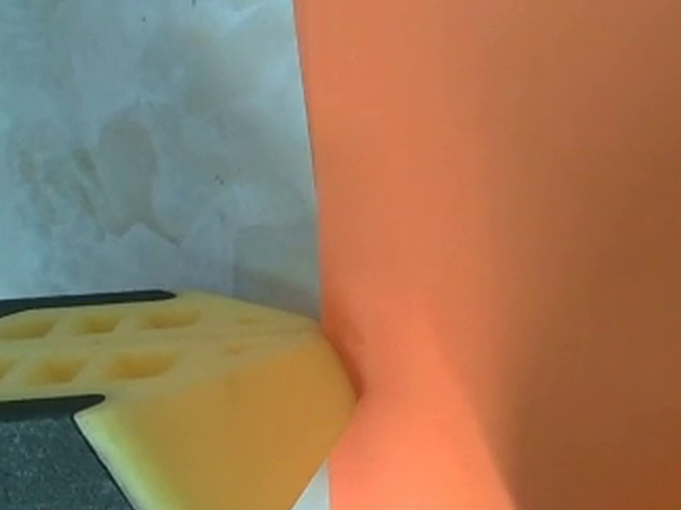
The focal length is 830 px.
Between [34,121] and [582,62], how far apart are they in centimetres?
16.2

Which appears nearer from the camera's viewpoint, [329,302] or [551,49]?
[551,49]

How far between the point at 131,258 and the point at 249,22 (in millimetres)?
73

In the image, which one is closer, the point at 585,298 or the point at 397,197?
the point at 585,298

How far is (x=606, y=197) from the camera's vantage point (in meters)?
0.088

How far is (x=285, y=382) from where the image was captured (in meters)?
0.120

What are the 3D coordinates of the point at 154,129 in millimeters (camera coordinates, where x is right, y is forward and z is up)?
(-36, 170, 24)

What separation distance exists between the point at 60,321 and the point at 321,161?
5.2 centimetres

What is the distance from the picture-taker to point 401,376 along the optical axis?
0.397ft

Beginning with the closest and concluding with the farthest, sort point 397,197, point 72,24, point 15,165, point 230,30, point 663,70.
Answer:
point 663,70, point 397,197, point 230,30, point 72,24, point 15,165

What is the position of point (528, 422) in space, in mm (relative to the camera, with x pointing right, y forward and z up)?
(24, 103, -21)

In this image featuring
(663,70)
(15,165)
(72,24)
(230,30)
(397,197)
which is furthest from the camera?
(15,165)

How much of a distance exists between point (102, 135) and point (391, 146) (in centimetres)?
9.5

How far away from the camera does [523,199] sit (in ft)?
0.314

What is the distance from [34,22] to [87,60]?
0.025m

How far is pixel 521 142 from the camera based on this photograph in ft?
0.310

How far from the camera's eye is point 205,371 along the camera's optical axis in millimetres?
116

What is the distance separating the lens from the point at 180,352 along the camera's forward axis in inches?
4.87

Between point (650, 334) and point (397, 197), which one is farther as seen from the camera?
point (397, 197)

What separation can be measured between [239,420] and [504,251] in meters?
0.043

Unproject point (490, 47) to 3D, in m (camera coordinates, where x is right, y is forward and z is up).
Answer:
(0.017, 0.096, 0.024)

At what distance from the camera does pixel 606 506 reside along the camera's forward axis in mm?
95

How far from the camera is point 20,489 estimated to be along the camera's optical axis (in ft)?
0.345
